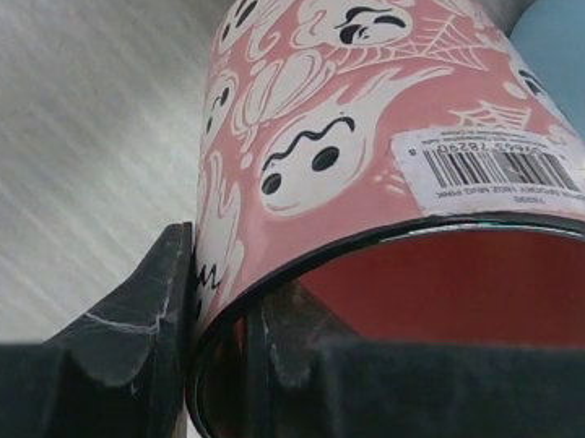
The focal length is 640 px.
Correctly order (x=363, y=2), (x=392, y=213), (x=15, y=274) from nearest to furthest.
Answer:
(x=392, y=213) < (x=363, y=2) < (x=15, y=274)

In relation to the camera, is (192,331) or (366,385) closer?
(366,385)

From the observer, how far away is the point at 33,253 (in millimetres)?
272

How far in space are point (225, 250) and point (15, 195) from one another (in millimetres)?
183

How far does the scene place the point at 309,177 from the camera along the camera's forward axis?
0.10m

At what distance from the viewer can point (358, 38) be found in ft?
0.41

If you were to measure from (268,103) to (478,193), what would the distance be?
4.7cm

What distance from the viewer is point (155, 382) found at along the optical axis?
7.1 cm

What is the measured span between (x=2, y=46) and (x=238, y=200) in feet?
0.54

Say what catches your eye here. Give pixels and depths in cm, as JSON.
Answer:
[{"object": "pink ghost mug", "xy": [402, 151], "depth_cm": 9.8}]

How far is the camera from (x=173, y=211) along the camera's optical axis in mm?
273

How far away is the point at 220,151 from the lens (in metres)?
0.13

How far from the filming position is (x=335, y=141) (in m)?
0.10

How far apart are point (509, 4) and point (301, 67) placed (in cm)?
16.3

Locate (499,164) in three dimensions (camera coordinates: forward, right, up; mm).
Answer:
(96, 30, 8)

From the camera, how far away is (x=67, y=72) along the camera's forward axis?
9.30 inches

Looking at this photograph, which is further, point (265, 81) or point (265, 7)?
point (265, 7)

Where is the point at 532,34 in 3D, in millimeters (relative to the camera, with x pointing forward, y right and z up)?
(239, 88, 68)
